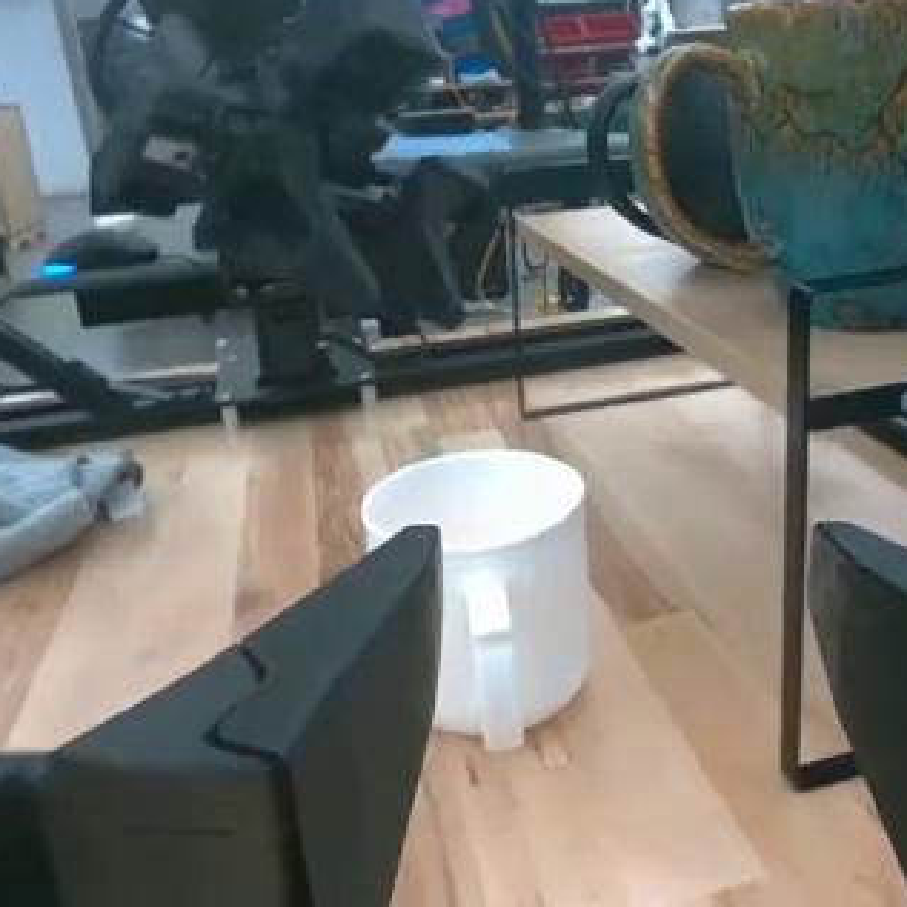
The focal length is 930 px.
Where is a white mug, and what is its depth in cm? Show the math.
Location: (499, 496)
Opposite edges: (468, 454), (490, 748)
Size in pixels = sqrt((490 - 468)^2 + (748 - 454)^2) = 295 px
Real size ≈ 12.0 cm
Distance = focal length * real size / size in pixels = 930 * 12.0 / 295 = 37.8 cm
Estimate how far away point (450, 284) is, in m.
0.410
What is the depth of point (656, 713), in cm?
37.4
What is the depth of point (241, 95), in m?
0.348
